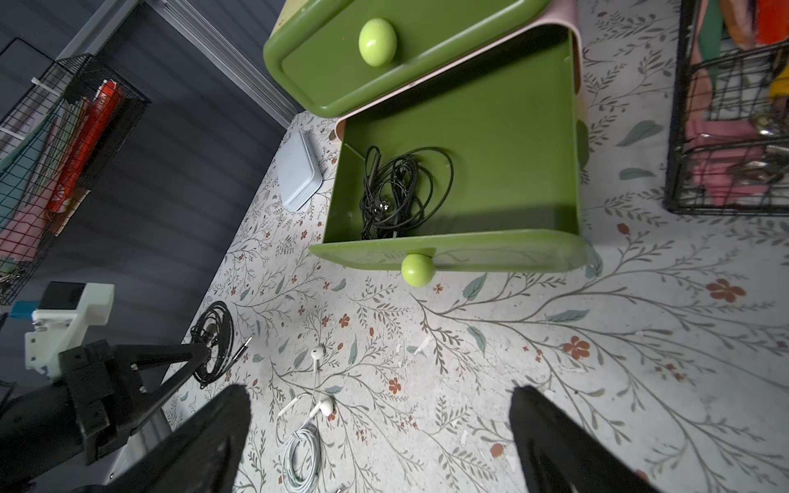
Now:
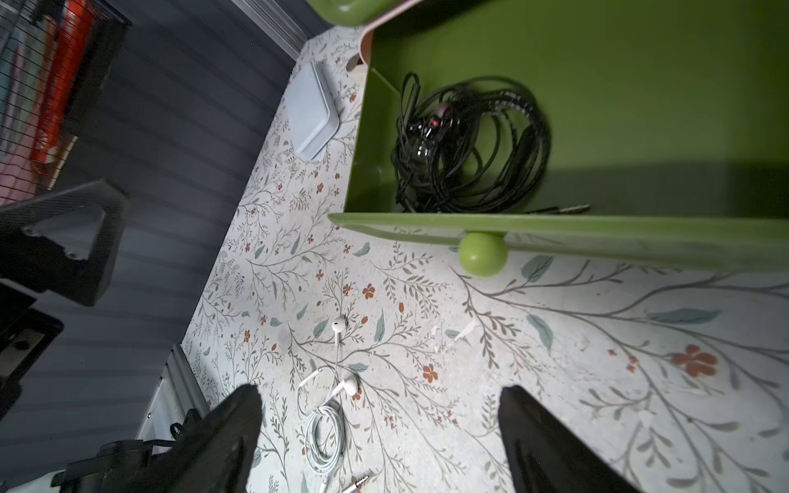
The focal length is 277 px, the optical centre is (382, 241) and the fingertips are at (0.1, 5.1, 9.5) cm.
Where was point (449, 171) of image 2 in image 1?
[400, 215]
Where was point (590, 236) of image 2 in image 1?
[485, 248]
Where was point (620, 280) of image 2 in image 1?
[528, 294]
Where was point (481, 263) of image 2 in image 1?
[415, 276]
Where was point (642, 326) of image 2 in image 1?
[543, 326]
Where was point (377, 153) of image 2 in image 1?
[349, 202]
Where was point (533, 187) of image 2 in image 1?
[455, 225]
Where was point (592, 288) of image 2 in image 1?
[511, 301]
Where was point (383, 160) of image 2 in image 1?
[354, 208]
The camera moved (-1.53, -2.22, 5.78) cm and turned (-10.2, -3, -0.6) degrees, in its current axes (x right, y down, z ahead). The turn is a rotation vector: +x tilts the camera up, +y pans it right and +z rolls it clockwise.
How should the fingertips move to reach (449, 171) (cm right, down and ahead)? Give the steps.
In image 1: (400, 215)
Lens distortion: small
With the camera's turn undone = (400, 215) rotated by (10.2, 3, 0.6) degrees = (416, 164)
Parallax in x = 416 − 449 = -33 px
Pixels from centre = 416 − 382 = 34 px
Depth = (focal length × move right − pixels from centre × move ahead) ÷ parallax = (277 × (-1.53) − 34 × 5.78) ÷ (-33) = (-423.81 − 196.52) ÷ (-33) = -620.33 ÷ (-33) = 18.8 cm
Right of the camera ≈ 4.5 cm
Down from the camera ≈ -4.5 cm
Offset = (right, down, depth) − fingertips = (4.5, -4.5, 18.8) − (0.1, 5.1, 9.5) = (4.4, -9.6, 9.3) cm
Between the fingers? no
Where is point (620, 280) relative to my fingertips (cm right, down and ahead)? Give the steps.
In image 1: (528, 294)
Lens distortion: small
With the camera's turn undone = (528, 294) rotated by (10.2, 3, 0.6) degrees = (544, 246)
Parallax in x = 544 − 620 = -76 px
Pixels from centre = 544 − 382 = 162 px
Depth = (focal length × move right − pixels from centre × move ahead) ÷ parallax = (277 × (-1.53) − 162 × 5.78) ÷ (-76) = (-423.81 − 936.36) ÷ (-76) = -1360.17 ÷ (-76) = 17.9 cm
Right of the camera ≈ 15.5 cm
Down from the camera ≈ 2.4 cm
Offset = (right, down, depth) − fingertips = (15.5, 2.4, 17.9) − (0.1, 5.1, 9.5) = (15.4, -2.7, 8.4) cm
Between the fingers? no
